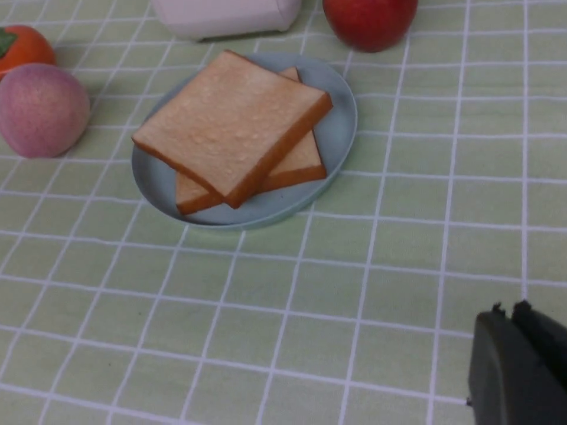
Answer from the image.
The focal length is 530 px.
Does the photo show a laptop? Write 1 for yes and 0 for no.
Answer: 0
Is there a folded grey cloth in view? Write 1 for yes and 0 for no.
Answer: 0
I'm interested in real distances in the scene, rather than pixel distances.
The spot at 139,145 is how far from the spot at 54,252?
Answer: I get 11.1 cm.
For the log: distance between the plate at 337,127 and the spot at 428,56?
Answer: About 10.7 cm apart.
